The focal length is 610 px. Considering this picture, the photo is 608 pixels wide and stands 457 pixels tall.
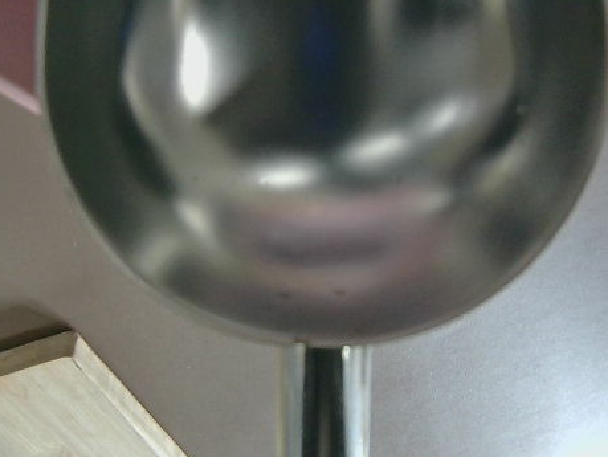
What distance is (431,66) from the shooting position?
0.12 metres

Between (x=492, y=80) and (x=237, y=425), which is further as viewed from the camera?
(x=237, y=425)

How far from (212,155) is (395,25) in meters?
0.04

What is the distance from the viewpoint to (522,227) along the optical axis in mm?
139

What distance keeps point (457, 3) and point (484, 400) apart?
32.7 centimetres

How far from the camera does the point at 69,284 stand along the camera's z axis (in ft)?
0.89

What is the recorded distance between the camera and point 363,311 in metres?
0.12

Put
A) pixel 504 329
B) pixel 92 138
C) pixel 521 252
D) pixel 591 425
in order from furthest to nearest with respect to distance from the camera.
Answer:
1. pixel 591 425
2. pixel 504 329
3. pixel 521 252
4. pixel 92 138

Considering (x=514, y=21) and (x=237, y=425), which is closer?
(x=514, y=21)

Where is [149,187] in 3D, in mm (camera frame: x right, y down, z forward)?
(-30, -8, 116)

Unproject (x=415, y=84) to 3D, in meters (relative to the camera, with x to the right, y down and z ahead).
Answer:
(0.022, -0.028, 0.119)

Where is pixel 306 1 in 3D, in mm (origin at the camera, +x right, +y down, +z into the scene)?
(1, -43, 114)

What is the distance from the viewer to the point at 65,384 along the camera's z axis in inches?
11.41

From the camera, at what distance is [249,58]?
114 mm

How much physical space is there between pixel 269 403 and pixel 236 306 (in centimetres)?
25.8

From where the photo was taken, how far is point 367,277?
0.12 meters

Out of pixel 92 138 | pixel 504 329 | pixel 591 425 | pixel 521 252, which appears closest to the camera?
pixel 92 138

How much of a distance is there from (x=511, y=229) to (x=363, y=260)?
0.04 m

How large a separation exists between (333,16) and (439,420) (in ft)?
1.12

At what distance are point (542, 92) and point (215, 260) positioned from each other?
7.4cm

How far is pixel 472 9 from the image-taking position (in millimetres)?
120

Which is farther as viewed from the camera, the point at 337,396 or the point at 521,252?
the point at 521,252

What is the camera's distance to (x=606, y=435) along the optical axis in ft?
1.50
